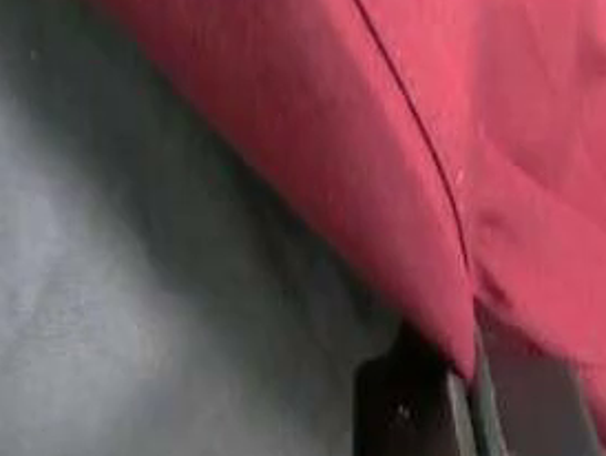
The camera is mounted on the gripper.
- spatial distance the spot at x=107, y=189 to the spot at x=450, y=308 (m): 0.065
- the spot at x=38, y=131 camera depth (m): 0.130
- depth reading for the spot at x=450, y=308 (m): 0.121
